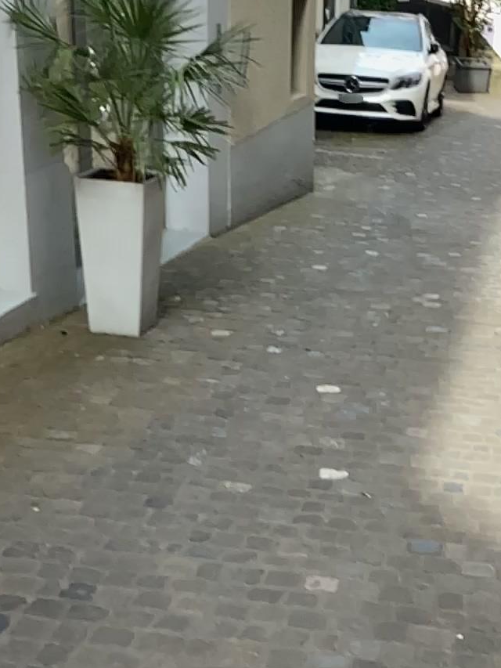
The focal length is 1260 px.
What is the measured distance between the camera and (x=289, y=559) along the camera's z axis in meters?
3.57

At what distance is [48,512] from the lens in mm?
3833

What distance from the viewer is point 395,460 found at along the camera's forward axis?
436cm

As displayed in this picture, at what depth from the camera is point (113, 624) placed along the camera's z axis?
10.4 ft

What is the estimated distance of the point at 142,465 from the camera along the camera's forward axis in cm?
423

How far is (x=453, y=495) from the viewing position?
407cm

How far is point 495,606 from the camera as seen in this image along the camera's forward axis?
3332 mm

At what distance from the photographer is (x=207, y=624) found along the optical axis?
10.4ft

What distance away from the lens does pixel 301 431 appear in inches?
182
